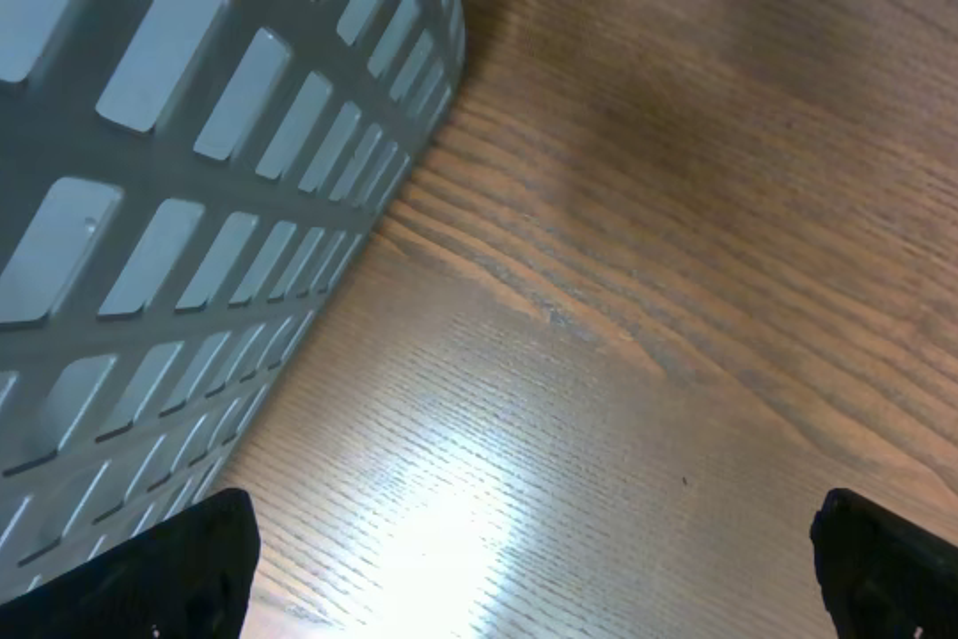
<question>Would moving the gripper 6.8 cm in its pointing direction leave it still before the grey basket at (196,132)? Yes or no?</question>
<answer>No.</answer>
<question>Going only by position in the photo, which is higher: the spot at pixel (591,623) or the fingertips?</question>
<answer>The fingertips.</answer>
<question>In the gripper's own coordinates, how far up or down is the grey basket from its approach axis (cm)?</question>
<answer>Up by 5.7 cm.</answer>
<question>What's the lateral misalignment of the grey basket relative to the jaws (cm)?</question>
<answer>Left by 5.9 cm.</answer>
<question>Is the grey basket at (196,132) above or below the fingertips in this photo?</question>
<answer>Above.</answer>
